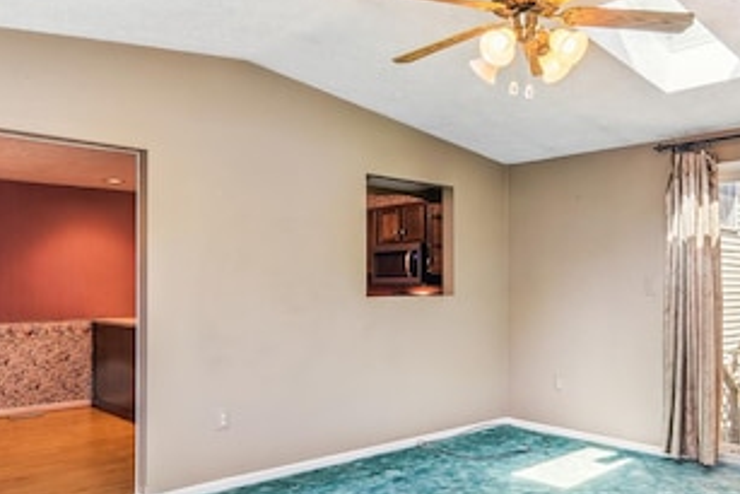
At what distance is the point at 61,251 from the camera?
7.85m

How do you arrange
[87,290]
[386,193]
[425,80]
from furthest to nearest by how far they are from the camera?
[87,290] → [386,193] → [425,80]

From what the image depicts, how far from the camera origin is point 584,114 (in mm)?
4834

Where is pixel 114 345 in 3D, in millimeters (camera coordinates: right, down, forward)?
(-2686, 1070, 7226)

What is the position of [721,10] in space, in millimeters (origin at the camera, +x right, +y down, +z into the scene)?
(1751, -1163, 3254)

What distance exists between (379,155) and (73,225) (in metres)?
4.30

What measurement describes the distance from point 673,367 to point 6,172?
654 centimetres

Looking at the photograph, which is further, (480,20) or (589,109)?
(589,109)

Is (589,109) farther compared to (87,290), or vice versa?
(87,290)

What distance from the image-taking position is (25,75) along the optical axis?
3.92 metres

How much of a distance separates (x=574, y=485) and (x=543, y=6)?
3.21 meters

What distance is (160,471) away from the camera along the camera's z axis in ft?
13.8

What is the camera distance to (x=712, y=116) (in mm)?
4557

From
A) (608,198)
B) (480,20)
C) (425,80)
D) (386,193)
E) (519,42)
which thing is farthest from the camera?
(386,193)

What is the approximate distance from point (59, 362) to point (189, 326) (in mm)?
3934

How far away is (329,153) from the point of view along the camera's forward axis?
203 inches

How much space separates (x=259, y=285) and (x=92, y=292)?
4.18 metres

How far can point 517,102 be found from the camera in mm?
4823

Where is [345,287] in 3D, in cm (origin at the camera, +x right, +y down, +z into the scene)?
(-17, 33, 520)

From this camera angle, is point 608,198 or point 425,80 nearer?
point 425,80

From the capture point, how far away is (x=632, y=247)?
17.5ft

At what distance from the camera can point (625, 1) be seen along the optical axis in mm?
3438

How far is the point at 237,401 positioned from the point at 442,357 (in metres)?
1.99
